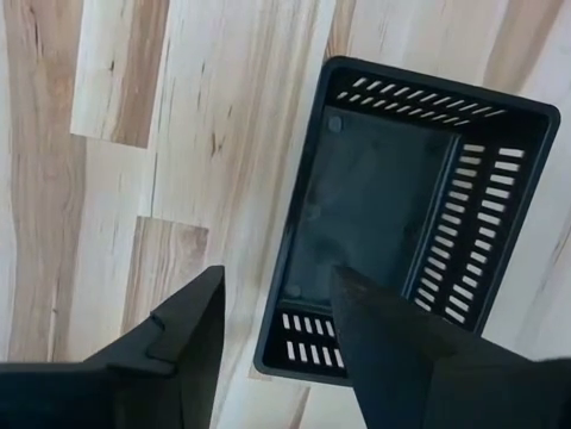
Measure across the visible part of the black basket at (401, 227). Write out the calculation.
True span ≈ 11.2 cm
Opposite edges: (288, 210), (507, 262)
Span in the image = sqrt((507 - 288)^2 + (262 - 210)^2) = 225 px
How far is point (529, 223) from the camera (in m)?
0.244
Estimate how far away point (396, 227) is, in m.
0.238
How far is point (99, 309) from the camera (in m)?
0.242
